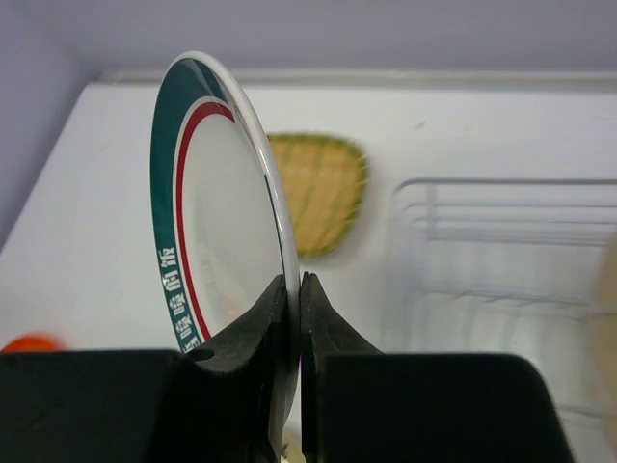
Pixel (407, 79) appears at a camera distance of 52.0 centimeters.
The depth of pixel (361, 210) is 47.1 centimeters.
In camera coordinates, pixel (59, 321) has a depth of 55.9 centimeters.
